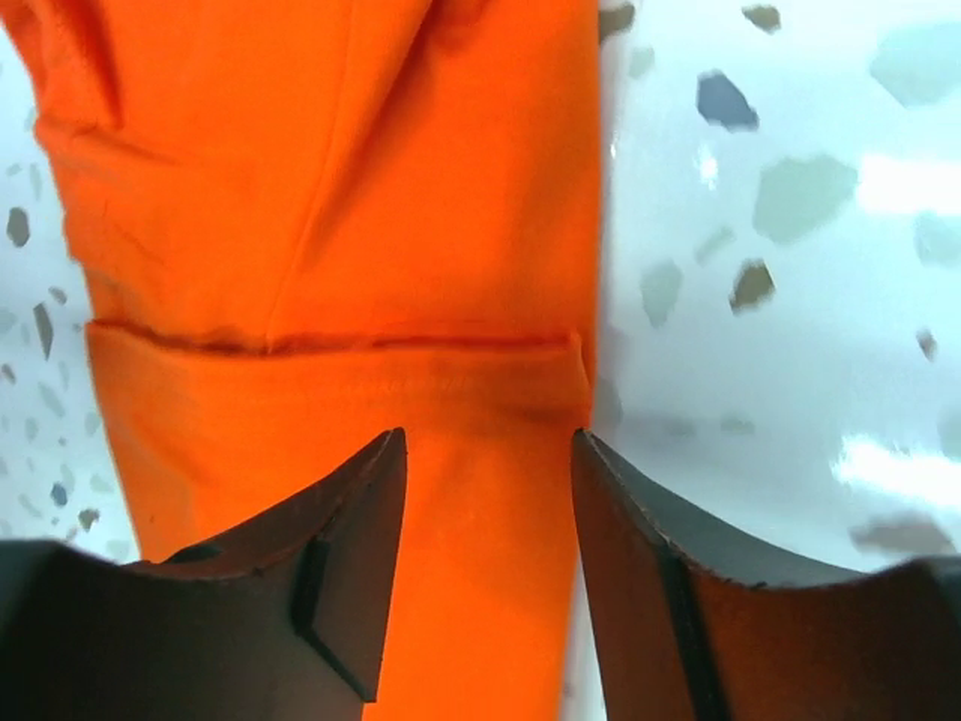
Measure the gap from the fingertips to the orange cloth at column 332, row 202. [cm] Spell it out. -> eight centimetres
